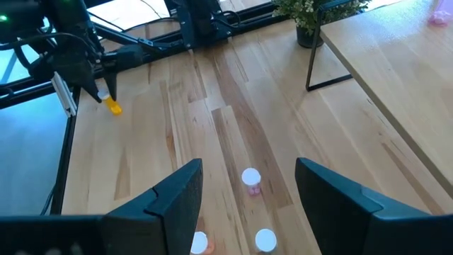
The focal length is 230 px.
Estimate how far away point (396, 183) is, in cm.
35.6
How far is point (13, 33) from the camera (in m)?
0.314
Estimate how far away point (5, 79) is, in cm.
63.0
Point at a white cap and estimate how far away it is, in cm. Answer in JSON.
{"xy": [265, 237], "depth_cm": 28.9}
